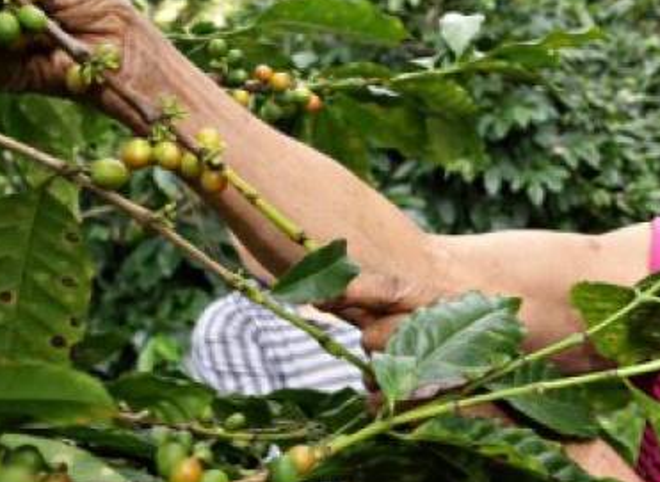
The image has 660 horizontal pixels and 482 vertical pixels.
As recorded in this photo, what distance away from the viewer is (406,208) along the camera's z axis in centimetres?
408

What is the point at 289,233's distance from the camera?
96cm

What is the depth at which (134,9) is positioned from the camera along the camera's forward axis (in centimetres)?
115

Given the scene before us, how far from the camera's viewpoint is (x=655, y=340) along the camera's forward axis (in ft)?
3.00

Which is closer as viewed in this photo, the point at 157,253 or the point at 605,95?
the point at 157,253

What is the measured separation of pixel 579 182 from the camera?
457 centimetres

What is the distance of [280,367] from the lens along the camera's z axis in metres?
2.86

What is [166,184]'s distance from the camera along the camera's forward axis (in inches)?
134

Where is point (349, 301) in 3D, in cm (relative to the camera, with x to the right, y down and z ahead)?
(3, 8, 141)

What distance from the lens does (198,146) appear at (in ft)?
3.22

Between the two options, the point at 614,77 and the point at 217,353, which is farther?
the point at 614,77

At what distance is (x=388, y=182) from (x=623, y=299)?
3622mm

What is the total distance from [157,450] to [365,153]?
0.82 meters

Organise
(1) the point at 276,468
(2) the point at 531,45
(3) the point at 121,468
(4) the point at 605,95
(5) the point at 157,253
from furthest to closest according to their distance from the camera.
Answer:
(4) the point at 605,95
(5) the point at 157,253
(2) the point at 531,45
(3) the point at 121,468
(1) the point at 276,468

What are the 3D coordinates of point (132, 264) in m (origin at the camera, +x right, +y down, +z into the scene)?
(-0.76, 0.09, 4.22)

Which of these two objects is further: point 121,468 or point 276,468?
point 121,468

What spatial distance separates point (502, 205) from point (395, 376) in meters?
3.85

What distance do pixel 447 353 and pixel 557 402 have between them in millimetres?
106

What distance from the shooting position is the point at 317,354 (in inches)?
111

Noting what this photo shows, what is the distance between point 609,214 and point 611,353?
3940 millimetres

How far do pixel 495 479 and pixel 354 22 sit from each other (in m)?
0.61

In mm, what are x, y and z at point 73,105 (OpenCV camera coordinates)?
(-289, -154, 1232)

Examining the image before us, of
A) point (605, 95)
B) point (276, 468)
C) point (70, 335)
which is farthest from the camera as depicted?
point (605, 95)
